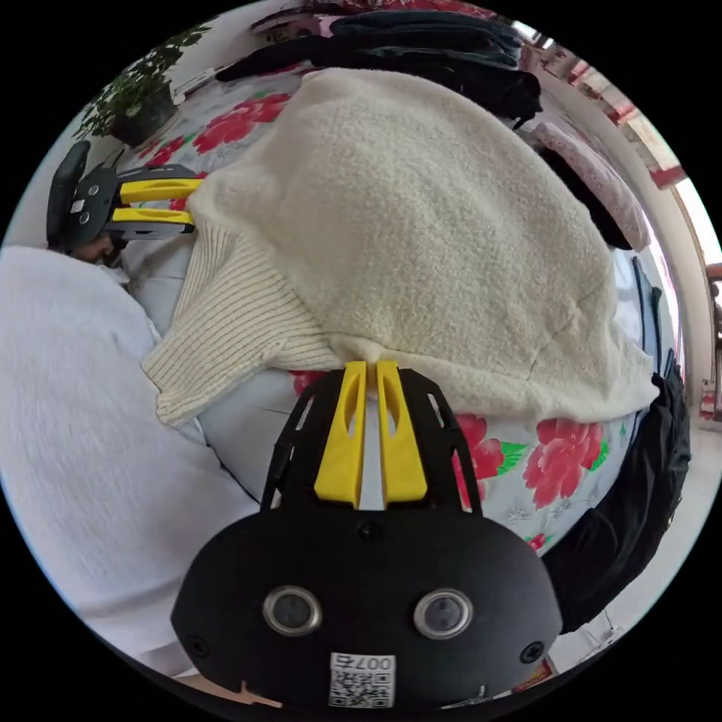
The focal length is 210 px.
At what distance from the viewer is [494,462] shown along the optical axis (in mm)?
174

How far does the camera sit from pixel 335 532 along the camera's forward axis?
0.143 feet

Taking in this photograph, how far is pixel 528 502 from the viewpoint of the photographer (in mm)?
178

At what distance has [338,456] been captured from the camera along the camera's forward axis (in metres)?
0.070

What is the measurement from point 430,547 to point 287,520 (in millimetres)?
38

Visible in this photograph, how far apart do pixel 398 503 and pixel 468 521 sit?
0.022 m

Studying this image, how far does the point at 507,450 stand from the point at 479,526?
7.06 inches

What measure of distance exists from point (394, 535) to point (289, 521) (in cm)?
2.8

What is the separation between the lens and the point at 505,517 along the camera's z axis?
178 mm

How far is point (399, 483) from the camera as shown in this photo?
0.198 ft

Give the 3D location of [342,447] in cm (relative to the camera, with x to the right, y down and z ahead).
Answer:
(-0.7, 2.8, 7.2)

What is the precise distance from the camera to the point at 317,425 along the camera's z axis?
81mm

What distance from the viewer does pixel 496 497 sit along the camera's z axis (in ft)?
0.581

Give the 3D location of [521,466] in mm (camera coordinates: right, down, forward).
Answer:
(174, 105, 176)

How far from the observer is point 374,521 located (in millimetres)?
46

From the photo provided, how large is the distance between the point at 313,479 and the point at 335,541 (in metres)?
0.023

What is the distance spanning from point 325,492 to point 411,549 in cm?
3.1

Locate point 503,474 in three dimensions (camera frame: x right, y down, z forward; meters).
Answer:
(0.149, 0.110, 0.176)
